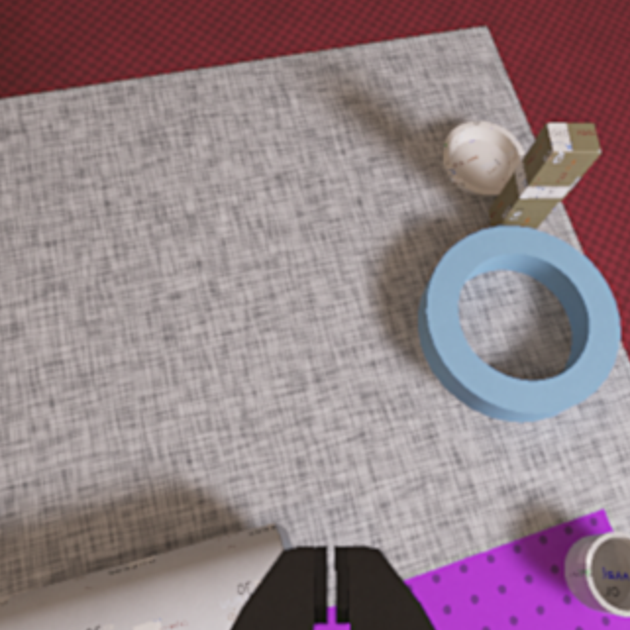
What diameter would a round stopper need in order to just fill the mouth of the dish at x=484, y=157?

46 millimeters

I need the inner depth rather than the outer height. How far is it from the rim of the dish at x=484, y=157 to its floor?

9 millimeters

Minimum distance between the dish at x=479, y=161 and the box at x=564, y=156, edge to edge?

5 millimeters

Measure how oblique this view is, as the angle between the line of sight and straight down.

20 deg

